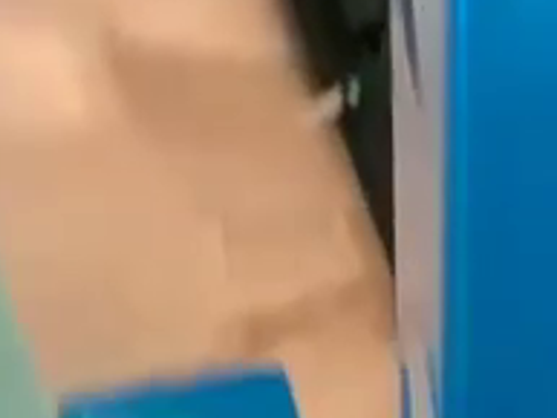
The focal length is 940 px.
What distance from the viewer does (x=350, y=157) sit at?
628 mm

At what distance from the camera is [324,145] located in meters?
0.607

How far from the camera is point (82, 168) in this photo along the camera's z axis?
0.415m

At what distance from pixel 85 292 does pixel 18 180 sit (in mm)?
52

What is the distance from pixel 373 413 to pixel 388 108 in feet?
0.676

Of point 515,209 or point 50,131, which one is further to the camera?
point 50,131

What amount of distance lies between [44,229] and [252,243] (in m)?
0.143

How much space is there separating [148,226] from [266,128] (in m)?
0.141

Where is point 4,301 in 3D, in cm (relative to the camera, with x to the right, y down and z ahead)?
(-10.1, 3.5, 35.3)

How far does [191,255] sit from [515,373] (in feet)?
1.331

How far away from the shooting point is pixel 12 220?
1.221 feet

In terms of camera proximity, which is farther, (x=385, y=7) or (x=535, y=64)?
(x=385, y=7)

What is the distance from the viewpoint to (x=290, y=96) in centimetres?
59.3

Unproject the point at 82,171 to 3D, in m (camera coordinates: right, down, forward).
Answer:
(-0.084, -0.015, 0.414)

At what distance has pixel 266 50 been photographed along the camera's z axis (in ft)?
1.933

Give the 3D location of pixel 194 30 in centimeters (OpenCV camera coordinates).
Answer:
(-4.5, -9.6, 53.0)

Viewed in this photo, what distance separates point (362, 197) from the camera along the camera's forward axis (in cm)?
62.3

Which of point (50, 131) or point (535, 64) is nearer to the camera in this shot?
point (535, 64)

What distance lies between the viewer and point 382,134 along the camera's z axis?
0.623 meters

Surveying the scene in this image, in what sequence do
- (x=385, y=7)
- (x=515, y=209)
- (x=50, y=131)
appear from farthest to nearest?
(x=385, y=7) → (x=50, y=131) → (x=515, y=209)

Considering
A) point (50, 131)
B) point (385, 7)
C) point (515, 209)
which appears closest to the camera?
point (515, 209)

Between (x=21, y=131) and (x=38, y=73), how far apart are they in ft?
0.112

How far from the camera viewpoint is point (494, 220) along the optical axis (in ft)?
0.181
